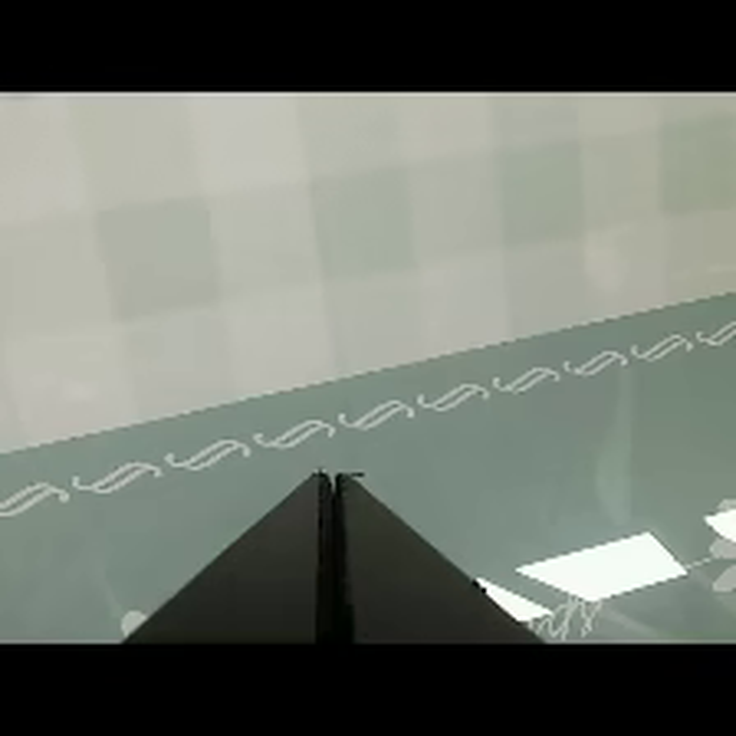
Estimate the distance between the camera and the spot at (520, 464). 35 centimeters.
The spot at (409, 225) is how far from the camera? 31 centimeters.
The spot at (635, 547) from the spot at (169, 218), distance? 26 centimeters.
Tell me the distance from the camera to the spot at (425, 481). 34 centimeters.
